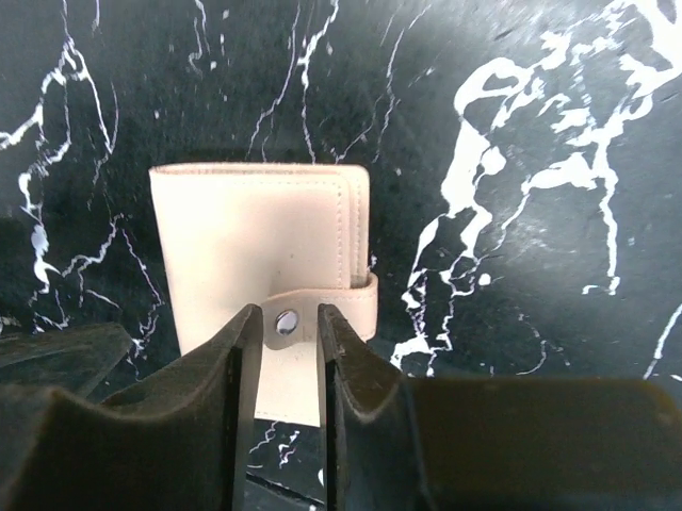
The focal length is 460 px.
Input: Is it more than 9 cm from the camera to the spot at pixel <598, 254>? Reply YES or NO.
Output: YES.
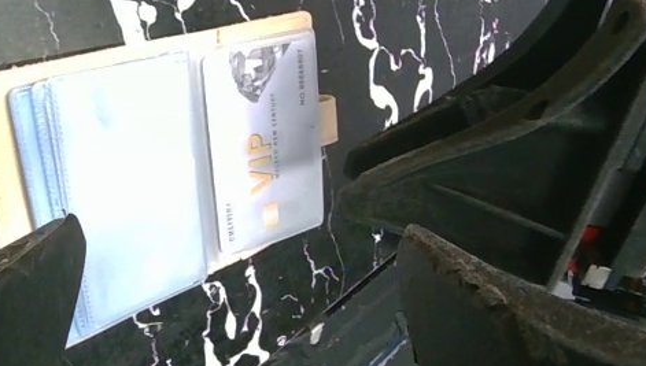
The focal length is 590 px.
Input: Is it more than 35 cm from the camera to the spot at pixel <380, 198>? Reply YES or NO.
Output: NO.
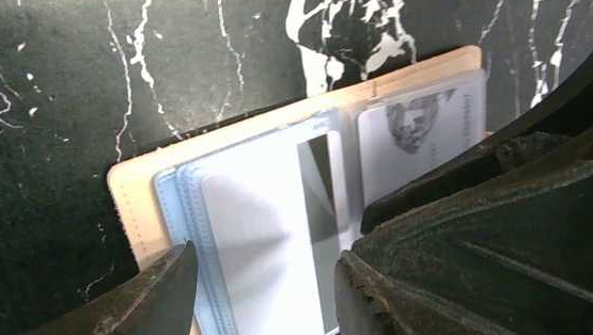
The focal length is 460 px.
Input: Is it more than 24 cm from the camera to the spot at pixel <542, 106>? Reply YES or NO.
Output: NO.
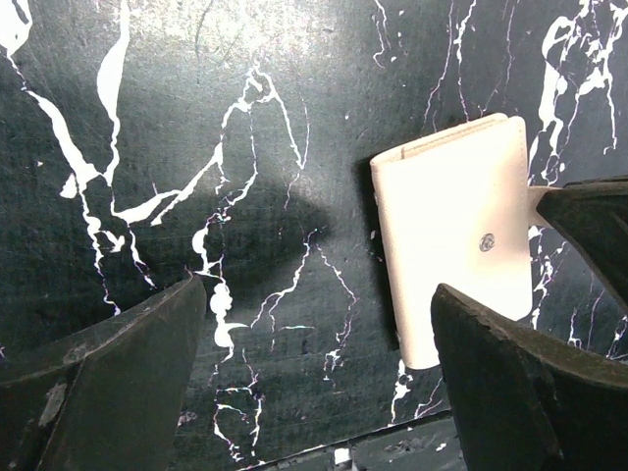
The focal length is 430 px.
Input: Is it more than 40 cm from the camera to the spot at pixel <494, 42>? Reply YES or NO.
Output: NO.
